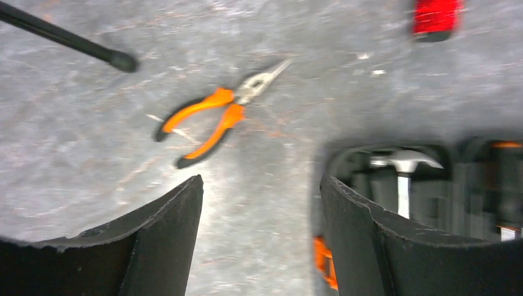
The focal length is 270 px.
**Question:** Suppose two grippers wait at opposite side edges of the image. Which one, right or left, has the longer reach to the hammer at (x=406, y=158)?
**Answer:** left

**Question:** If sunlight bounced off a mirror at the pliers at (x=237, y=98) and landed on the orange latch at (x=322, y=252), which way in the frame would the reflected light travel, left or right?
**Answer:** right

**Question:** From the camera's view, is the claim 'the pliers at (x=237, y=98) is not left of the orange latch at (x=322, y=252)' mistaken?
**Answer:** yes

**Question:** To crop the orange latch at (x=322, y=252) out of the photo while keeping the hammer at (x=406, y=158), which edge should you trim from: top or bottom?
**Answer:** bottom

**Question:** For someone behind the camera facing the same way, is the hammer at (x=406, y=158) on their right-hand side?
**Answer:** yes

